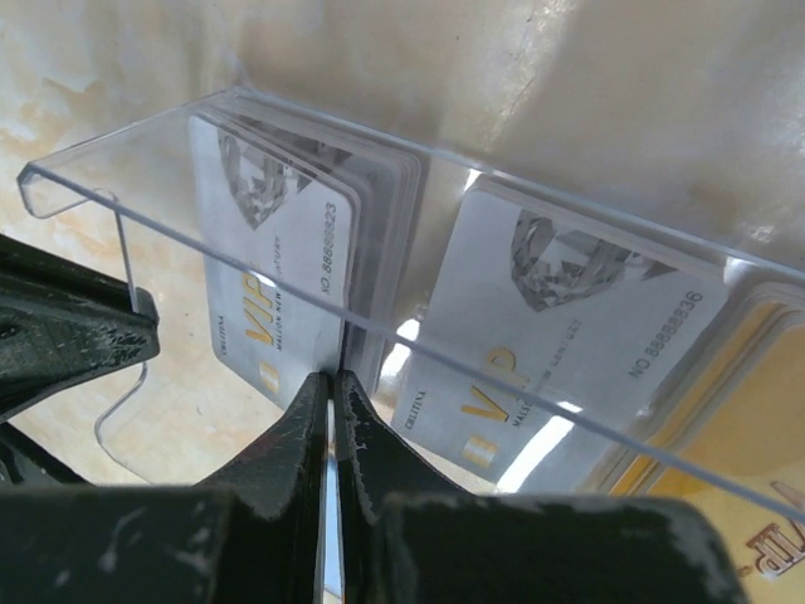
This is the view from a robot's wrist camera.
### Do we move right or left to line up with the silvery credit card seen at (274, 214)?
left

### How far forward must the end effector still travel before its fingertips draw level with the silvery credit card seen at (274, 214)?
around 21 mm

